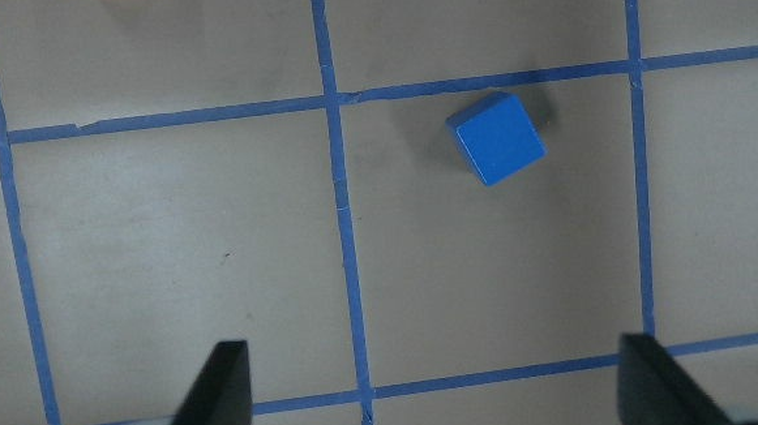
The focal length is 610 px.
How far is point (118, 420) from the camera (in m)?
0.476
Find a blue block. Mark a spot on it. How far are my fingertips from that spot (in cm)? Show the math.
Where the fingertips would meet: pixel (429, 350), depth ≈ 16.0 cm
Blue block: pixel (496, 137), depth ≈ 42.1 cm
Ahead = object depth − fingertip depth = 42.1 − 16.0 = 26.1 cm
Right of the fingertips ≈ 6.5 cm
Down from the fingertips ≈ -5.4 cm
Total distance = √(ahead² + right² + down²) = √(26.1² + 6.5² + (-5.4)²) = 27.4 cm
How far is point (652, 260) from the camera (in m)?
0.492
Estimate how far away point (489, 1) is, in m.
0.460
